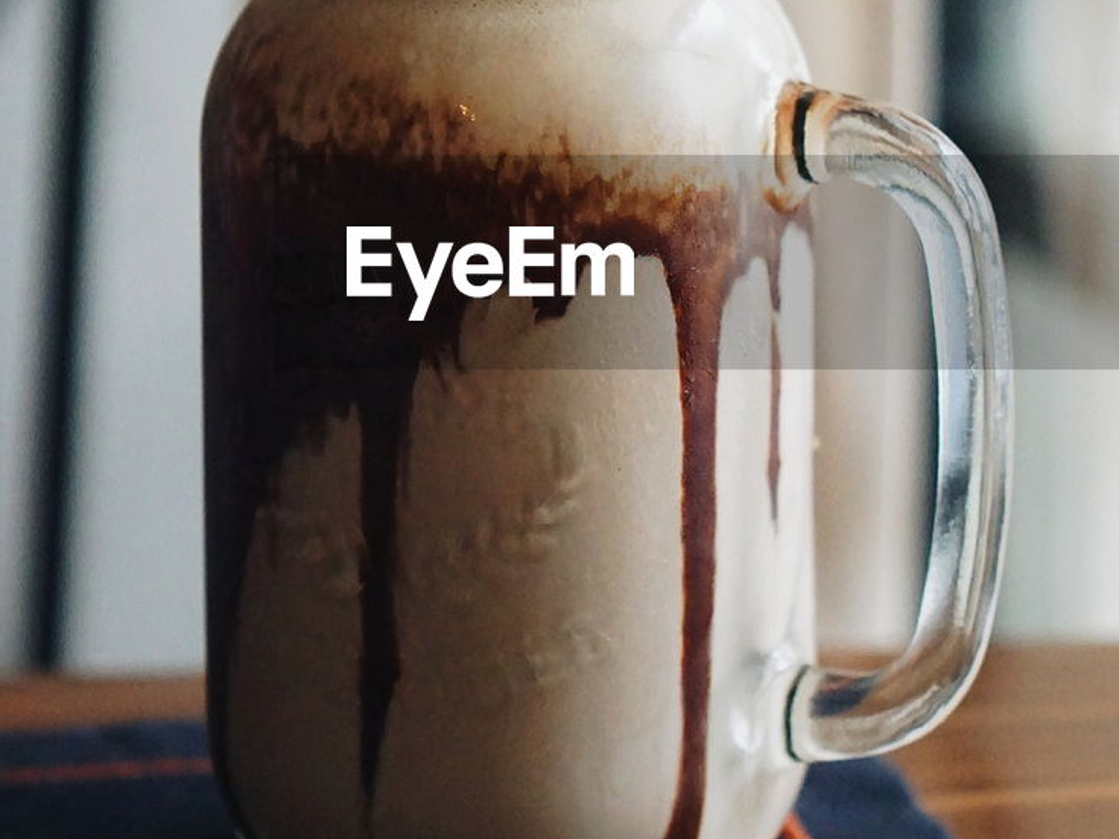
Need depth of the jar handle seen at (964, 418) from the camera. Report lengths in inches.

16.3 inches

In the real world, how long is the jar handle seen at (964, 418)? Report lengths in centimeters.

7.8 centimeters

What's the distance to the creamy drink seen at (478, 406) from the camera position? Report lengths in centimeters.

39.5 centimeters

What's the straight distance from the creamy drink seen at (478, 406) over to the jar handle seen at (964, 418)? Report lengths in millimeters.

64 millimeters

